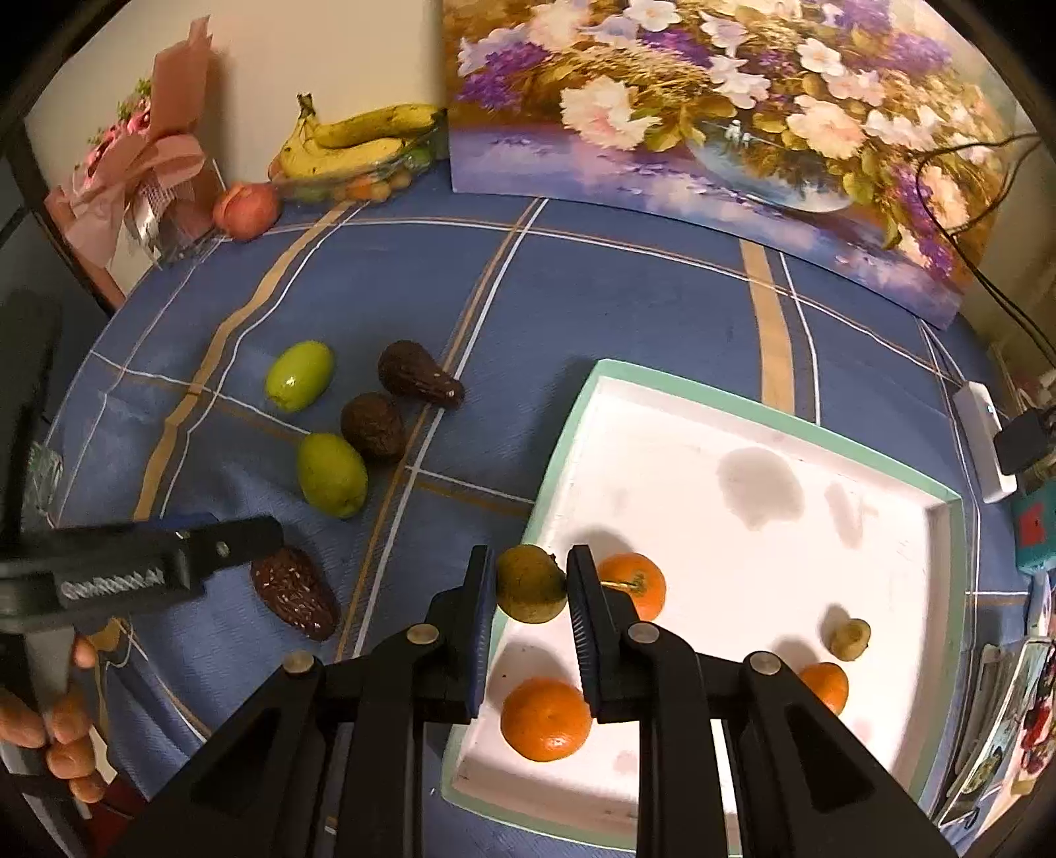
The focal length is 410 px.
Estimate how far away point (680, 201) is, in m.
0.301
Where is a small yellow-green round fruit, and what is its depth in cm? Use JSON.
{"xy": [530, 585], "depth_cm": 11.8}
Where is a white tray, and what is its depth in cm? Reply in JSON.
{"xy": [759, 410], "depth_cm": 19.6}
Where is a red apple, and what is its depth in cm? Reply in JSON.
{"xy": [247, 208], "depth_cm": 32.5}
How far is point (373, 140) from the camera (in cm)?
31.8
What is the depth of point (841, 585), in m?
0.172
